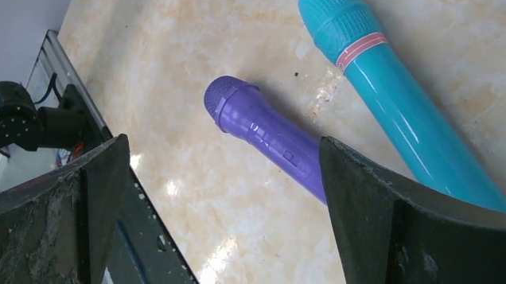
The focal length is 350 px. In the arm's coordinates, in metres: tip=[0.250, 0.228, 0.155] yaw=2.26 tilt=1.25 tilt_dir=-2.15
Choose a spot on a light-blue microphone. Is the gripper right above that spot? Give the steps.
Light-blue microphone: at (339, 19)
Going straight down, the gripper lands at: (357, 161)
Gap right in the picture: about 0.017 m, ignoring height (the point only appears left of the landing spot because of the viewpoint)
Gap up in the picture: about 0.091 m
Picture right, in the arm's axes = (cos(yaw), sin(yaw)) = (cos(2.26), sin(2.26)) = (-0.636, 0.772)
Picture up, in the arm's axes = (-sin(yaw), cos(yaw)) = (-0.772, -0.636)
Move = gap right * picture right + gap up * picture up = 0.017 * (-0.636, 0.772) + 0.091 * (-0.772, -0.636) = (-0.081, -0.045) m
New position = tip + move = (0.250, 0.228) + (-0.081, -0.045) = (0.169, 0.183) m
Distance to move = sqrt((-0.081)^2 + (-0.045)^2) = 0.093 m
Lined up (within 0.02 m)? 0.093 >= 0.02, so no
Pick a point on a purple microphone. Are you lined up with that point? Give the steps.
Purple microphone: at (241, 110)
Going straight down, the gripper lands at: (357, 161)
Gap right in the picture: about -0.075 m
Gap up in the picture: about 0.042 m
Picture right, in the arm's axes = (cos(yaw), sin(yaw)) = (cos(2.26), sin(2.26)) = (-0.636, 0.772)
Picture up, in the arm's axes = (-sin(yaw), cos(yaw)) = (-0.772, -0.636)
Move = gap right * picture right + gap up * picture up = -0.075 * (-0.636, 0.772) + 0.042 * (-0.772, -0.636) = (0.015, -0.085) m
New position = tip + move = (0.250, 0.228) + (0.015, -0.085) = (0.265, 0.143) m
Distance to move = sqrt(0.015^2 + (-0.085)^2) = 0.086 m
Lined up (within 0.02 m)? 0.086 >= 0.02, so no
